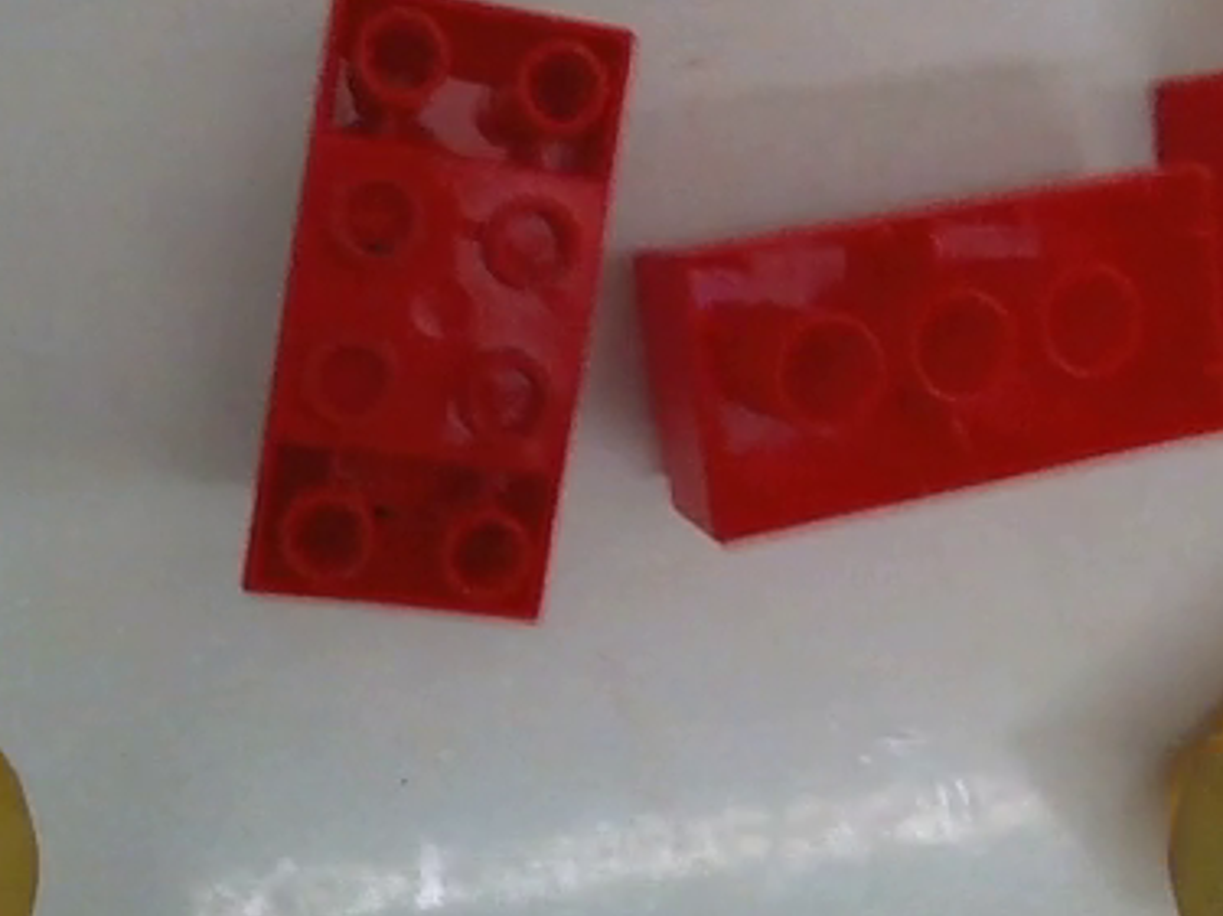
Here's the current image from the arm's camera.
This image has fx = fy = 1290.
### Is the red oblong brick at (950, 347) on the right-hand or left-hand side of the red eight-stud brick at (438, 298) in this picture?
right

### The red eight-stud brick at (438, 298) narrower than 6 cm?
yes

